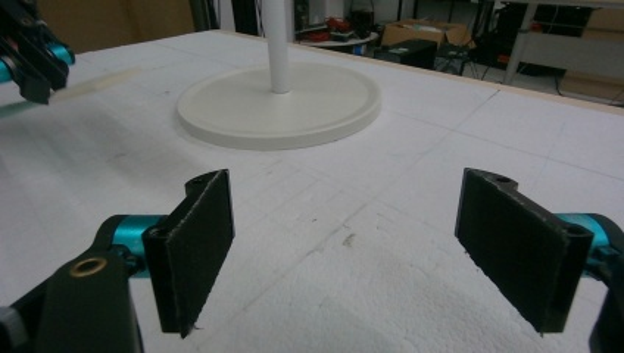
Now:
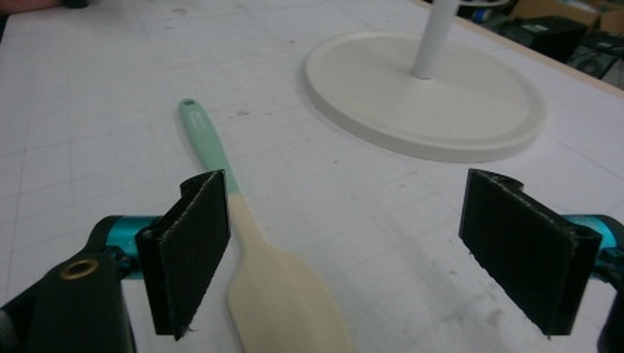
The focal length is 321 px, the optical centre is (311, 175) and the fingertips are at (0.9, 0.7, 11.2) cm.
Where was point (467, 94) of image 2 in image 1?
[319, 96]
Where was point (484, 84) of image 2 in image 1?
[334, 86]
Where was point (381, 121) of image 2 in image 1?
[247, 129]
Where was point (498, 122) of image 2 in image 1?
[344, 109]
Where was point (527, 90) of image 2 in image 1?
[365, 82]
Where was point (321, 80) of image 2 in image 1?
[193, 113]
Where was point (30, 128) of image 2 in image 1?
out of view
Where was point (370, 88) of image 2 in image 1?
[236, 109]
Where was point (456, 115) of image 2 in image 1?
[311, 111]
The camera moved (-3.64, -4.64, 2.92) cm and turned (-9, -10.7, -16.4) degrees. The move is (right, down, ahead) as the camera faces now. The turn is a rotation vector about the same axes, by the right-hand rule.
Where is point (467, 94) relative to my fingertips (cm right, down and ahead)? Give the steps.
Same point in image 1: (319, 96)
Lens distortion: small
Without the rotation = (319, 96) rotated by (9, 10.7, 16.4) degrees = (413, 52)
Parallax in x = 413 - 467 = -54 px
Pixels from centre = 413 - 311 = 102 px
Depth = (focal length * move right - pixels from centre * move ahead) / parallax = (321 * (-3.64) - 102 * 2.92) / (-54) = (-1168.44 - 297.84) / (-54) = -1466.28 / (-54) = 27.2 cm
Right of the camera = (x - centre x) * depth / focal length = (467 - 311) * 27.2 / 321 = 13.2 cm
Down from the camera = (y - centre y) * depth / focal length = (94 - 175) * 27.2 / 321 = -6.9 cm
From the fingertips = (right, down, depth) - fingertips = (13.2, -6.9, 27.2) - (0.9, 0.7, 11.2) = (12.3, -7.6, 16.0) cm
If I closed now, would that point be between the fingertips? no
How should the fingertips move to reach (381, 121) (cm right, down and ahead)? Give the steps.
Same point in image 1: (247, 129)
Lens distortion: small
Without the rotation = (247, 129) rotated by (9, 10.7, 16.4) degrees = (329, 69)
Parallax in x = 329 - 381 = -52 px
Pixels from centre = 329 - 311 = 18 px
Depth = (focal length * move right - pixels from centre * move ahead) / parallax = (321 * (-3.64) - 18 * 2.92) / (-52) = (-1168.44 - 52.56) / (-52) = -1221 / (-52) = 23.5 cm
Right of the camera = (x - centre x) * depth / focal length = (381 - 311) * 23.5 / 321 = 5.1 cm
Down from the camera = (y - centre y) * depth / focal length = (121 - 175) * 23.5 / 321 = -4.0 cm
From the fingertips = (right, down, depth) - fingertips = (5.1, -4.0, 23.5) - (0.9, 0.7, 11.2) = (4.2, -4.7, 12.3) cm
If I closed now, would that point be between the fingertips? no
